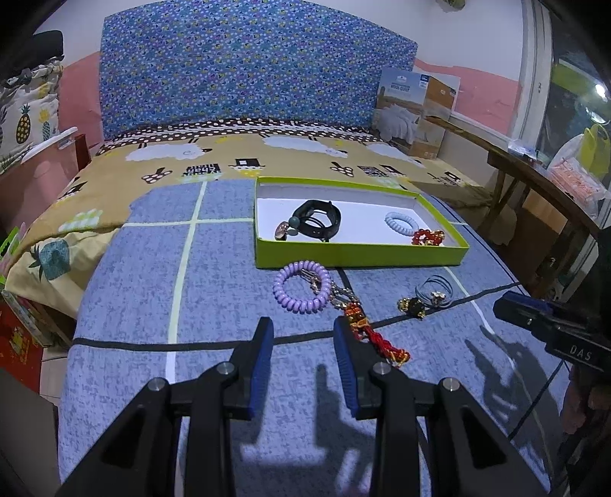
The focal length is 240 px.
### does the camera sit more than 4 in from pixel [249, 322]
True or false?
True.

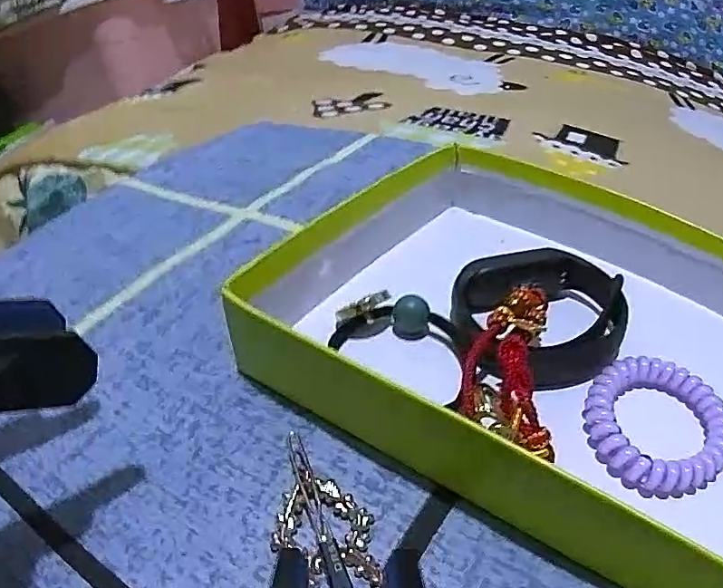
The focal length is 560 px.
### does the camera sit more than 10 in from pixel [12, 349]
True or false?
False.

